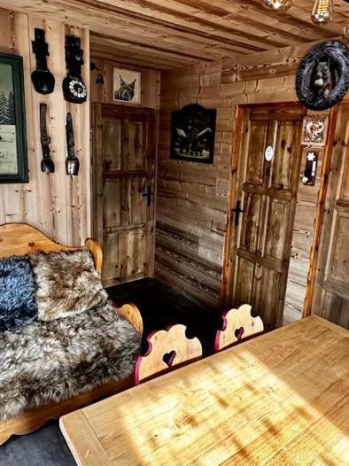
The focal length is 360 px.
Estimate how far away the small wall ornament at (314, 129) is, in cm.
262.1
